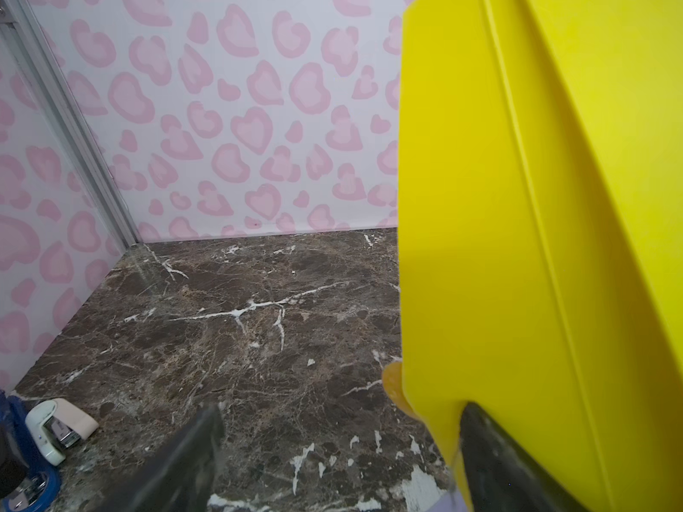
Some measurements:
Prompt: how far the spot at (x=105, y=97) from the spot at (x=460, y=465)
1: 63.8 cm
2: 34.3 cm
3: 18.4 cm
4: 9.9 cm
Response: 1: 63.8 cm

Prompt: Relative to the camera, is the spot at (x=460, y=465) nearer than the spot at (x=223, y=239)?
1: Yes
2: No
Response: 1: Yes

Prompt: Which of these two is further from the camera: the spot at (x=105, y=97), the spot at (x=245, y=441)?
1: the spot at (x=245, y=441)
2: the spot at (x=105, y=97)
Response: 2: the spot at (x=105, y=97)

